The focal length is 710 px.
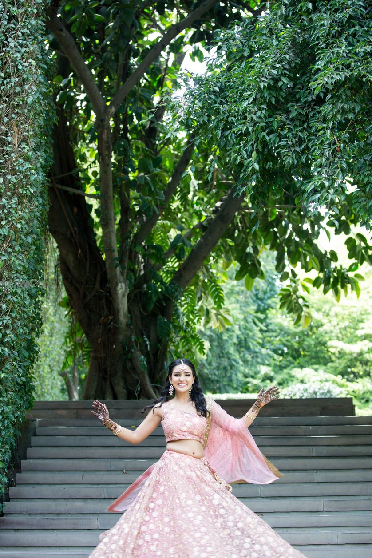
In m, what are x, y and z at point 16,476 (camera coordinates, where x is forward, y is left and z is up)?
(7.86, 1.89, -2.19)

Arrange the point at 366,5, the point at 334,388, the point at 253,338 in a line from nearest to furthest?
the point at 366,5 < the point at 334,388 < the point at 253,338

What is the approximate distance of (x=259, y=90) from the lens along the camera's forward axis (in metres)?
6.81

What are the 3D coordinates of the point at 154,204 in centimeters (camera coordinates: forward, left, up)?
(1060, 47, 111)

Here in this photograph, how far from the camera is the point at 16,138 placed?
7014 mm

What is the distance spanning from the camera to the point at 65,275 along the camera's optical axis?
11557mm

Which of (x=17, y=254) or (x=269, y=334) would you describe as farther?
(x=269, y=334)

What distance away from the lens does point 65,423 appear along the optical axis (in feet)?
30.9

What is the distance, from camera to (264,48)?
7.06m

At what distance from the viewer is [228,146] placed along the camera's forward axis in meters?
7.33

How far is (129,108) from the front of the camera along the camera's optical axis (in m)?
11.3

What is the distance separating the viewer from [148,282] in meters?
11.7

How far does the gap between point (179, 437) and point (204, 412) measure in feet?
0.93

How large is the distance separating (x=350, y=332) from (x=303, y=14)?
21361 millimetres

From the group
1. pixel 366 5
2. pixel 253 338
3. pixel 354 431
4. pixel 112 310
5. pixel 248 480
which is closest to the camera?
pixel 248 480

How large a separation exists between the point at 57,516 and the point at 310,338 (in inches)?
911

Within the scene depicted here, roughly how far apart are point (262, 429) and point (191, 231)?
454 cm

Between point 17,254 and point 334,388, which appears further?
point 334,388

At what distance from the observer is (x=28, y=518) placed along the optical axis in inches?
276

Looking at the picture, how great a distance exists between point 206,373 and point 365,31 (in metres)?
19.7

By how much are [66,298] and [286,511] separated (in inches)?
278

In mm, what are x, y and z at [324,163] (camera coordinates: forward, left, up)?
(6269, -1222, 1024)
